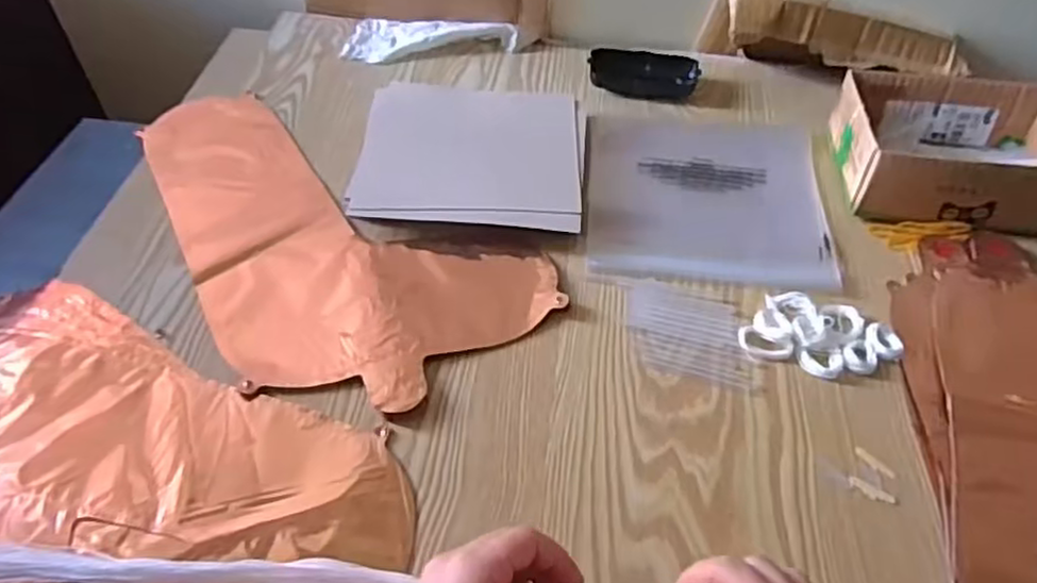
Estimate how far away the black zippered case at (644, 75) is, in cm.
74.1
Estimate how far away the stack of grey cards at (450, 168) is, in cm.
65.3
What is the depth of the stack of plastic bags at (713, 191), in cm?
64.0
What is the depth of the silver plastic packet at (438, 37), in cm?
78.4
